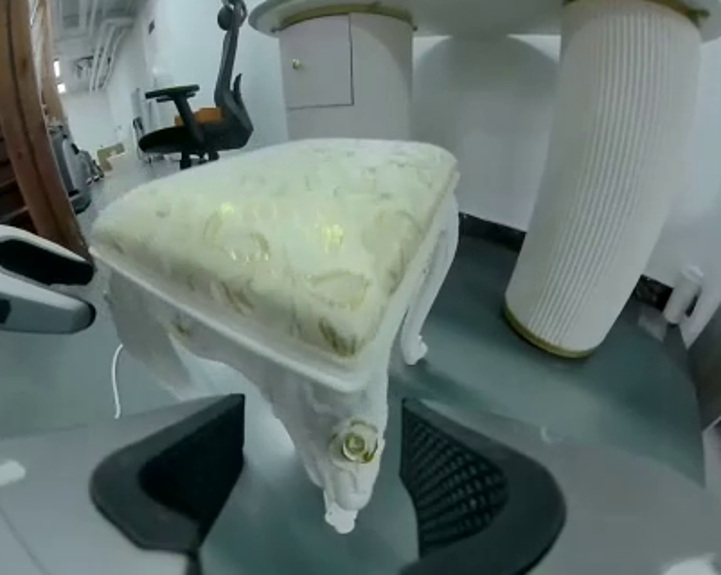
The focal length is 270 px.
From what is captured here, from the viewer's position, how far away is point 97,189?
7.251 ft

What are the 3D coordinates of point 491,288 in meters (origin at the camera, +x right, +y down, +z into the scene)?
(0.379, 0.006, 0.762)

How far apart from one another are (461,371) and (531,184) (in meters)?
0.743

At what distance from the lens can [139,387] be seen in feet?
1.301

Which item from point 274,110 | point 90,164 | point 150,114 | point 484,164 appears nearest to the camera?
point 484,164

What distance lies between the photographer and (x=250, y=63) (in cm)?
135.7

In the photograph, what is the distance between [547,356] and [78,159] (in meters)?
3.350

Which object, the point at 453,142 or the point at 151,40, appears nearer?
the point at 453,142

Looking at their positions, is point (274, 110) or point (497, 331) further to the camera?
point (274, 110)

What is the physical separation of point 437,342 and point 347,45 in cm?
73.1

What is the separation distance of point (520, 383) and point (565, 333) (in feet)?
0.490

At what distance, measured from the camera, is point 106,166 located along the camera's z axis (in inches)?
154.09

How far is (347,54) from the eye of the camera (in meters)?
0.535

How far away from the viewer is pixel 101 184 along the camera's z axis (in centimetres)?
244.4

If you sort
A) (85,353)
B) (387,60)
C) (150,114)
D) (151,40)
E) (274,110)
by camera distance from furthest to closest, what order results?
1. (150,114)
2. (151,40)
3. (274,110)
4. (387,60)
5. (85,353)

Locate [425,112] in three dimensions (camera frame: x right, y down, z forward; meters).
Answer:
(0.276, -0.690, 0.959)

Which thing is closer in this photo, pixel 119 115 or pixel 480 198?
pixel 480 198

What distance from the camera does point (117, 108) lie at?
3.650 m

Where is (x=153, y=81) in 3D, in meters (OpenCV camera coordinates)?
(-2.743, -2.824, 2.440)

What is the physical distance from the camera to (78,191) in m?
1.410

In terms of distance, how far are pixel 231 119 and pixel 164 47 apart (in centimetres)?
255.3

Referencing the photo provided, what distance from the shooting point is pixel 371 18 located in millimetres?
488

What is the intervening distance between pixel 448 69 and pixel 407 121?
0.370 meters
